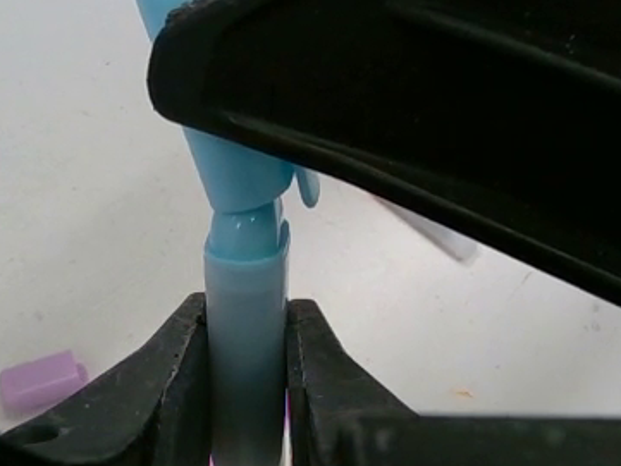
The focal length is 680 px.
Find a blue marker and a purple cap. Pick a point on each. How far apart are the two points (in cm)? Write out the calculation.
Blue marker: pixel (246, 183), depth ≈ 10.8 cm
Purple cap: pixel (36, 384), depth ≈ 35.4 cm
Gap in the image plane ≈ 14.9 cm
Depth gap = 35.4 − 10.8 = 24.6 cm
Distance = √(gap in the image plane² + depth gap²) = √(14.9² + 24.6²) = 28.8 cm
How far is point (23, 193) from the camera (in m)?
0.432
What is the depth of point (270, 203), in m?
0.114
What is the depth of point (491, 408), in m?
0.413
